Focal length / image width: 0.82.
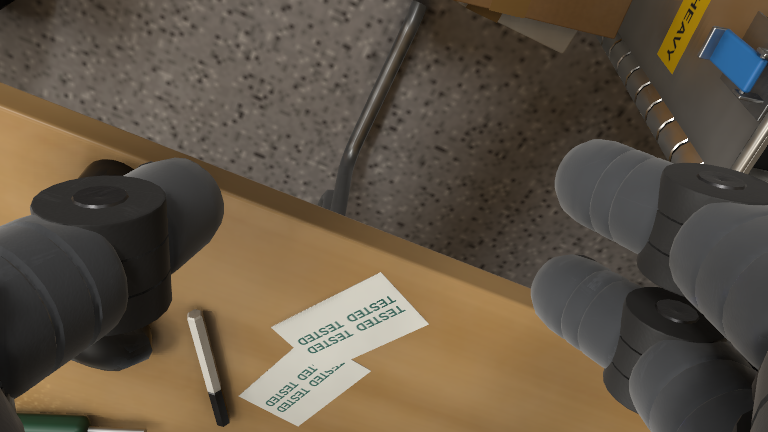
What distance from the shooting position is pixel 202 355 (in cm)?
47.5

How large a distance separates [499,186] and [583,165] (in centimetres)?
113.5

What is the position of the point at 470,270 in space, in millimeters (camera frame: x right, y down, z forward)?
(61, 39, 446)

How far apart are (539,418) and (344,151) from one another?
0.709 m

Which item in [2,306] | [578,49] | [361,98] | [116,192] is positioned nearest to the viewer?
[2,306]

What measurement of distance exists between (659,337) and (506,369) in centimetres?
36.9

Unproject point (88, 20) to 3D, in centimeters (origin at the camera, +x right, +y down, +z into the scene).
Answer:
(-51.2, -33.9, 109.3)

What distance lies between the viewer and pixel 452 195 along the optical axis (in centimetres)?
127.7

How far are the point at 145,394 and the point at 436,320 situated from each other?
25.8 centimetres

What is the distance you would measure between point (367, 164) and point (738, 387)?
114.1 cm

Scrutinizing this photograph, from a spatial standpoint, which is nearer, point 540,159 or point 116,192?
point 116,192

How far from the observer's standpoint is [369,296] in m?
0.443

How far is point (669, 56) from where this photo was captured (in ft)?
2.449

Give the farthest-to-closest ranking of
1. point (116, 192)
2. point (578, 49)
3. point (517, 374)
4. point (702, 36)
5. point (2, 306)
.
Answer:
point (578, 49) → point (702, 36) → point (517, 374) → point (116, 192) → point (2, 306)

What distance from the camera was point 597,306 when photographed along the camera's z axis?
0.468 feet

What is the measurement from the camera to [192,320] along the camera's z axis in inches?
17.79

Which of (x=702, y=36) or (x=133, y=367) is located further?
(x=702, y=36)

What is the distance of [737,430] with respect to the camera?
10.2cm

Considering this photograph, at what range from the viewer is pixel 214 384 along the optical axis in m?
0.497

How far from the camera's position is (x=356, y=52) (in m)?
1.104

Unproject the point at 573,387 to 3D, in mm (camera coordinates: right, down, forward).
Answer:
(148, 134, 492)

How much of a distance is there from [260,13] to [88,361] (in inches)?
30.15

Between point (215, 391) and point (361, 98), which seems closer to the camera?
point (215, 391)
